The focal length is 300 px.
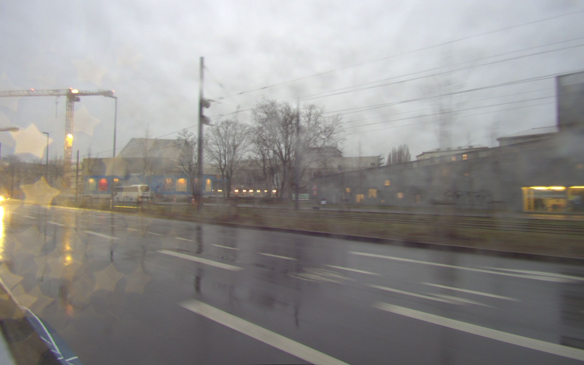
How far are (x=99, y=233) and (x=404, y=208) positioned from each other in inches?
1449

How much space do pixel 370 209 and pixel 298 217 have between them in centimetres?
2297

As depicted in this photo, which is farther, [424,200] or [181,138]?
[181,138]

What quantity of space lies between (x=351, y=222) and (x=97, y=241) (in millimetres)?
11109

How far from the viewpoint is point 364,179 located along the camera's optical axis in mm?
45065

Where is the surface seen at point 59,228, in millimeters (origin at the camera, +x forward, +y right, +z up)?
(13815, -10383, -2081)

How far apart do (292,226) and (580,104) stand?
33384 millimetres

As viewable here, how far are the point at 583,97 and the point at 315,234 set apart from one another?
34459mm

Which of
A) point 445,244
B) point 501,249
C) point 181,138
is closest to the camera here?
point 501,249

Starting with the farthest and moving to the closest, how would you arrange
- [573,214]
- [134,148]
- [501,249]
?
[573,214]
[134,148]
[501,249]

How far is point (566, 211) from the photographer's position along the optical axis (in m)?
29.6

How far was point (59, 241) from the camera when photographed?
9.79 m

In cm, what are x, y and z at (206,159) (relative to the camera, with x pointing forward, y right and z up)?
(5786, -1542, 406)

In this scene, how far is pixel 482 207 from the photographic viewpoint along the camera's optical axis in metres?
34.4

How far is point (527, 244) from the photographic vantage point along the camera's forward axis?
8.53 metres

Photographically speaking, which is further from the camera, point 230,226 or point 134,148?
point 134,148

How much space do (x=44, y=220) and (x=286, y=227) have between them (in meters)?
15.5

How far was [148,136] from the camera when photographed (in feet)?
71.9

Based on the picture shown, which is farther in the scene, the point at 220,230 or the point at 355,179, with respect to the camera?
the point at 355,179

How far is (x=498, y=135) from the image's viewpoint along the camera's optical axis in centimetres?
1736

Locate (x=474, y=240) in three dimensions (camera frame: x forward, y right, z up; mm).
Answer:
(8991, 5525, -1694)

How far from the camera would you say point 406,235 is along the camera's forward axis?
33.1ft

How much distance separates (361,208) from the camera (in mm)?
45266
